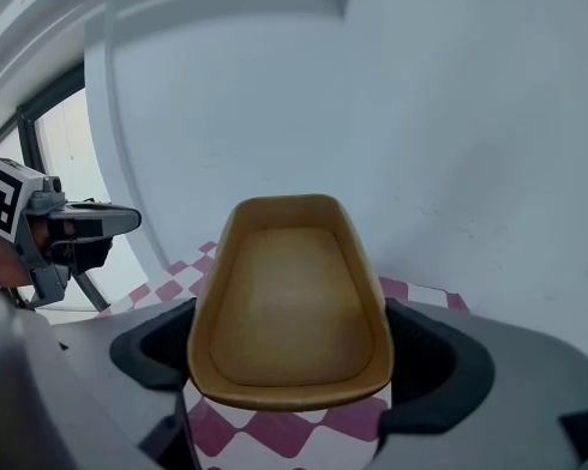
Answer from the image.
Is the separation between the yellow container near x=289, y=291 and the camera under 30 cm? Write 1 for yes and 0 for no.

1

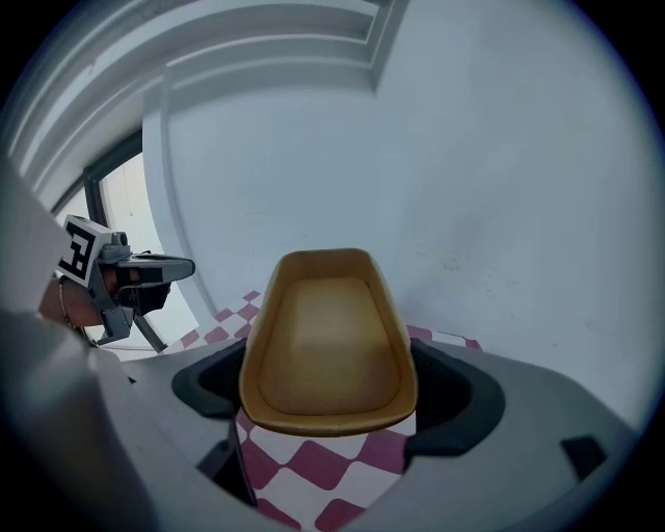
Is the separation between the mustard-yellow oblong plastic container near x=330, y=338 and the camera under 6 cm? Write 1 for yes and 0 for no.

0

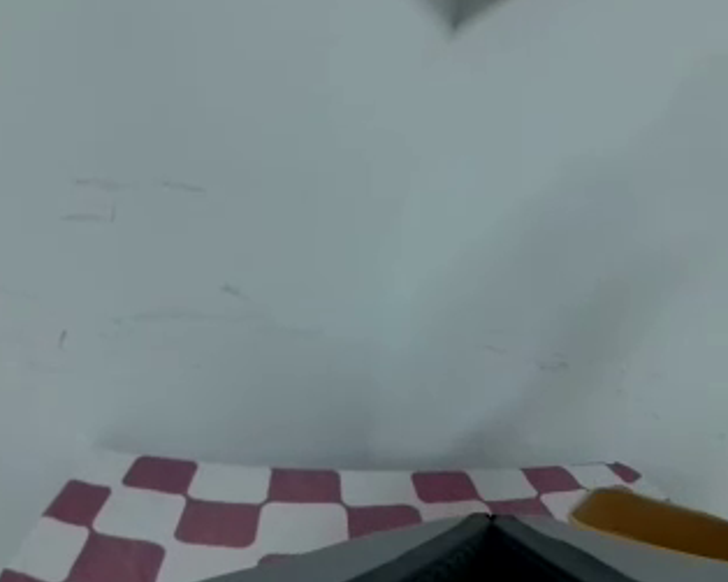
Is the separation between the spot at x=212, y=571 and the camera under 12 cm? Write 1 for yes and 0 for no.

0

